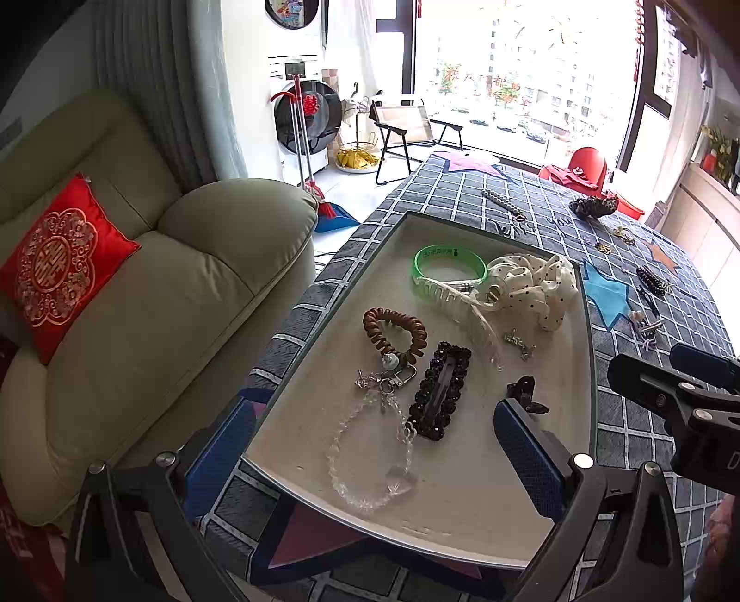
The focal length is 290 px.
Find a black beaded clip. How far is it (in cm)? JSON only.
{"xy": [435, 400], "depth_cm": 18.7}
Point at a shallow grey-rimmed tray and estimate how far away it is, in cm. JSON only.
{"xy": [468, 509], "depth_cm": 14.5}
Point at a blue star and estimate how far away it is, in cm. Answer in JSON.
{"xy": [607, 293], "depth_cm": 27.4}
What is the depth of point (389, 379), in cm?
20.3
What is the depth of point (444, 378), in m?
0.200
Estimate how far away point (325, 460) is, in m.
0.168
